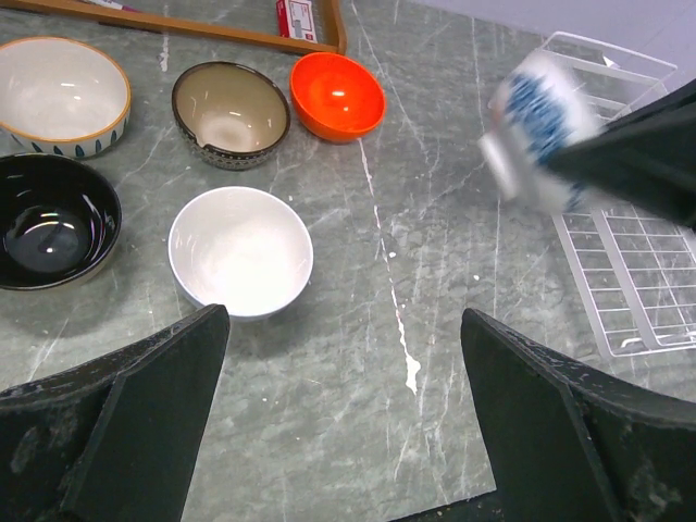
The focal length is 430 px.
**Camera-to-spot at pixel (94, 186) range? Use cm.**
around 34.0 cm

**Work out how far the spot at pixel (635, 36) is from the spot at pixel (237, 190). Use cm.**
around 88.7 cm

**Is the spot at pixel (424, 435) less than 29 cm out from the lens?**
no

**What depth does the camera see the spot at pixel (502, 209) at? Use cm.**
around 57.3 cm

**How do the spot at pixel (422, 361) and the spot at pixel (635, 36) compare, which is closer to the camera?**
the spot at pixel (422, 361)

